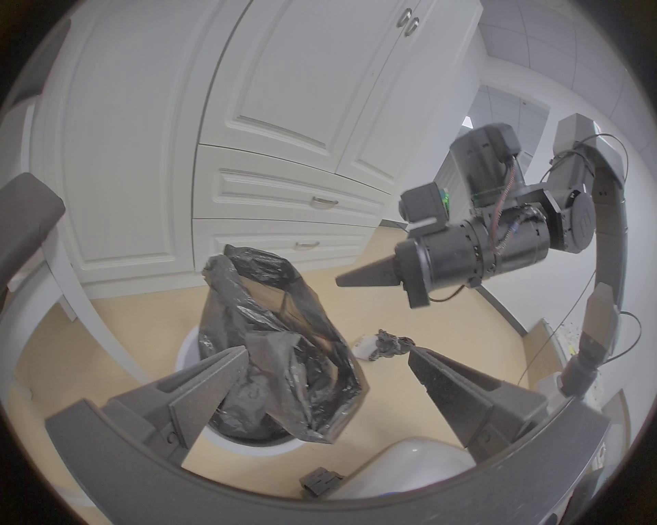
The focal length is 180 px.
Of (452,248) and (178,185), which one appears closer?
(452,248)

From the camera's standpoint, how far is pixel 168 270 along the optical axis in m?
0.414

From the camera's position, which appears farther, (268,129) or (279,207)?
(279,207)

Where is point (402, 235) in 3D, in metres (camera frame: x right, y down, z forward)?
(0.961, -0.348, 2.138)

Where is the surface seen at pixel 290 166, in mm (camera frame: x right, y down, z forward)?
(-102, -265, 443)

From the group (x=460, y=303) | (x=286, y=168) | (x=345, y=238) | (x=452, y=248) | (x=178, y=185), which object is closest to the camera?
(x=452, y=248)

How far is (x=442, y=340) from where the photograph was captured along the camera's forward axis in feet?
2.561

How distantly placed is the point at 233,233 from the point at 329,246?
1.379ft

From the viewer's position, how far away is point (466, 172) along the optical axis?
12.4cm

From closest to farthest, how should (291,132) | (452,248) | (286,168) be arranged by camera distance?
1. (452,248)
2. (291,132)
3. (286,168)

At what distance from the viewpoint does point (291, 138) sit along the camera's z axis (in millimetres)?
393

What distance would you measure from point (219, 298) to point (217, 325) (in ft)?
0.140

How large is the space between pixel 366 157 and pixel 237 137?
43.2cm

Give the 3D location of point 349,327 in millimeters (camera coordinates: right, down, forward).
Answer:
(84, 248, 652)

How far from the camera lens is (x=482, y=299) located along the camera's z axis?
1524 millimetres

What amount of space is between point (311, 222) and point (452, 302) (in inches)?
48.85

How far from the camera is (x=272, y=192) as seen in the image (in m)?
0.467

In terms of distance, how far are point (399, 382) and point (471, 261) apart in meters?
0.595

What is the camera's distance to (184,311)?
0.439 metres

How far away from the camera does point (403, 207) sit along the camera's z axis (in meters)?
0.153

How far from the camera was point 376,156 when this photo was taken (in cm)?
58.3

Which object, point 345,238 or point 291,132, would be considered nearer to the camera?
point 291,132

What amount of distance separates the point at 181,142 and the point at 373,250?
1299mm
